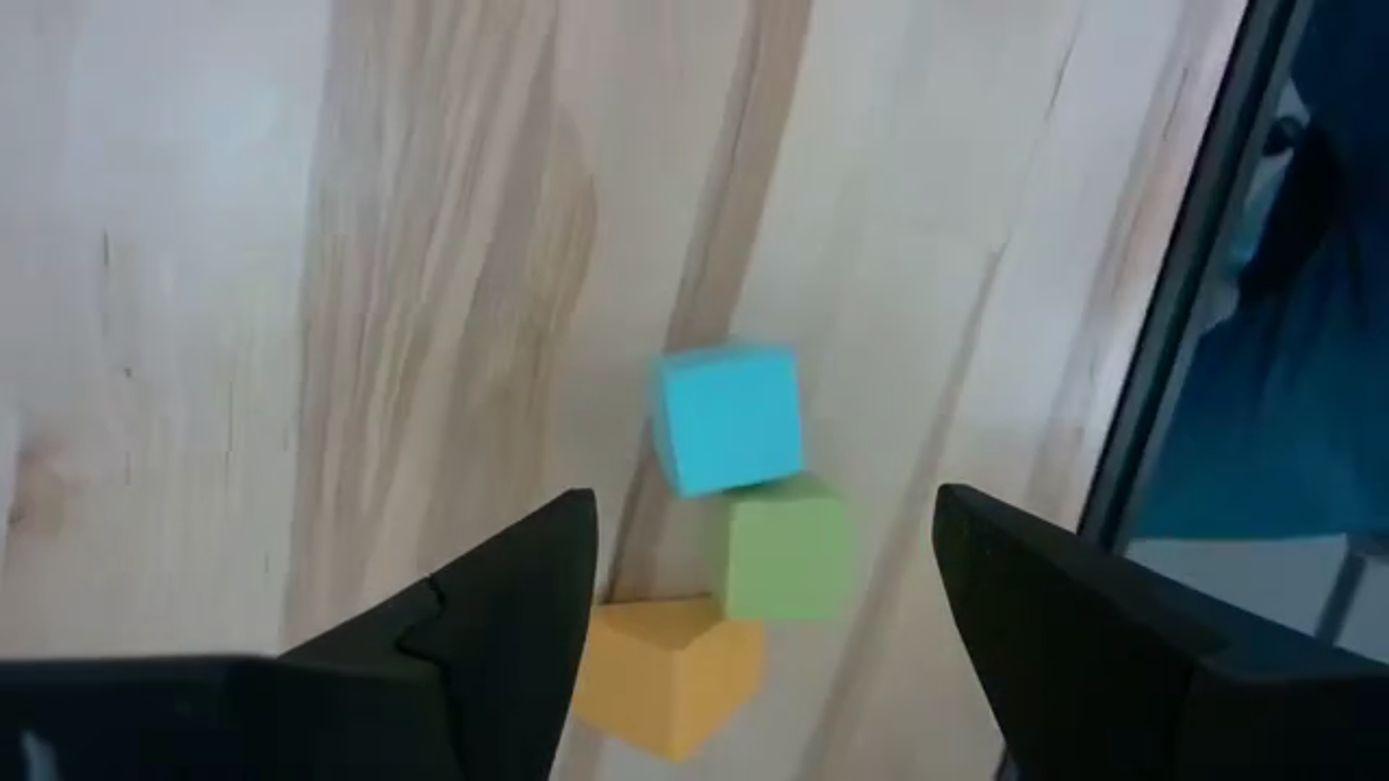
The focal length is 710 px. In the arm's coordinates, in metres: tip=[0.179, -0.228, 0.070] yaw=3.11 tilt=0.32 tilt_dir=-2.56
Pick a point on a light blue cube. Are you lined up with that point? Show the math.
Light blue cube: at (728, 419)
Going straight down, the gripper lands at: (693, 451)
Offset right in the picture ~ 0.009 m
Offset up in the picture ~ 0.006 m
Picture right, in the arm's axes = (cos(yaw), sin(yaw)) = (cos(3.11), sin(3.11)) = (-1.000, 0.032)
Picture up, in the arm's axes = (-sin(yaw), cos(yaw)) = (-0.032, -1.000)
Move = offset right * picture right + offset up * picture up = 0.009 * (-1.000, 0.032) + 0.006 * (-0.032, -1.000) = (-0.009, -0.006) m
Target = tip + move = (0.179, -0.228) + (-0.009, -0.006) = (0.170, -0.234) m
Length of the move = sqrt((-0.009)**2 + (-0.006)**2) = 0.011 m
Lined up (within 0.02 m)? 0.011 < 0.02, so yes
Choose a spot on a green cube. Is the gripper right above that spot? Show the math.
Green cube: at (786, 552)
Going straight down, the gripper lands at: (693, 451)
Offset right in the picture ~ 0.022 m
Offset up in the picture ~ -0.025 m
Picture right, in the arm's axes = (cos(yaw), sin(yaw)) = (cos(3.11), sin(3.11)) = (-1.000, 0.032)
Picture up, in the arm's axes = (-sin(yaw), cos(yaw)) = (-0.032, -1.000)
Move = offset right * picture right + offset up * picture up = 0.022 * (-1.000, 0.032) + (-0.025) * (-0.032, -1.000) = (-0.021, 0.026) m
Target = tip + move = (0.179, -0.228) + (-0.021, 0.026) = (0.158, -0.202) m
Length of the move = sqrt((-0.021)**2 + 0.026**2) = 0.033 m
Lined up (within 0.02 m)? 0.033 >= 0.02, so no
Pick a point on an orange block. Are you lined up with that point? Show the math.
Orange block: at (667, 673)
Going straight down, the gripper lands at: (693, 451)
Offset right in the picture ~ -0.005 m
Offset up in the picture ~ -0.055 m
Picture right, in the arm's axes = (cos(yaw), sin(yaw)) = (cos(3.11), sin(3.11)) = (-1.000, 0.032)
Picture up, in the arm's axes = (-sin(yaw), cos(yaw)) = (-0.032, -1.000)
Move = offset right * picture right + offset up * picture up = -0.005 * (-1.000, 0.032) + (-0.055) * (-0.032, -1.000) = (0.007, 0.055) m
Target = tip + move = (0.179, -0.228) + (0.007, 0.055) = (0.186, -0.173) m
Length of the move = sqrt(0.007**2 + 0.055**2) = 0.055 m
Lined up (within 0.02 m)? 0.055 >= 0.02, so no
